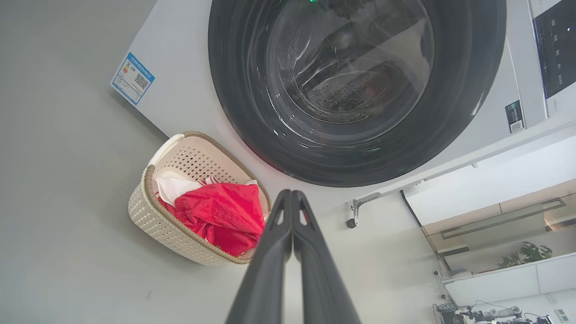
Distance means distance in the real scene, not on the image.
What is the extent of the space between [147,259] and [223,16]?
0.443 meters

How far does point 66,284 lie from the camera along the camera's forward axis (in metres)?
0.302

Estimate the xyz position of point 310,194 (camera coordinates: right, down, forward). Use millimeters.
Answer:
(52, 49, 533)

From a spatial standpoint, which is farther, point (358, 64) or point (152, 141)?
point (152, 141)

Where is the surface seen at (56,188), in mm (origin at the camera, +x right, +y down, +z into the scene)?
(-384, 23, 344)

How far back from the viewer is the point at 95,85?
47.7 centimetres

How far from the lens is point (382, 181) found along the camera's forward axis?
45.0cm

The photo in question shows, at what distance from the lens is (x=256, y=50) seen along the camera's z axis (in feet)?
1.251

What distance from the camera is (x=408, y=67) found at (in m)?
0.369

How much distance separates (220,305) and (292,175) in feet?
1.092

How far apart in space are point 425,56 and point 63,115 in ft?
2.142

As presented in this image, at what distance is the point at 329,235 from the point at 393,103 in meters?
0.827

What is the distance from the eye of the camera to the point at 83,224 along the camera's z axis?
13.91 inches

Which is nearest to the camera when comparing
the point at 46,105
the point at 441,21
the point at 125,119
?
the point at 441,21

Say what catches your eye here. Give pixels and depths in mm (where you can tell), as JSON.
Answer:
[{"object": "basket", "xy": [153, 216]}, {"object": "door", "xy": [468, 90], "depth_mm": 320}]

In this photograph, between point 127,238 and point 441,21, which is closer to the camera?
point 441,21

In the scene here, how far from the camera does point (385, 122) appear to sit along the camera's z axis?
0.423 meters

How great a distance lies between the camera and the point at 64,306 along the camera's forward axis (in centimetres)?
28.9
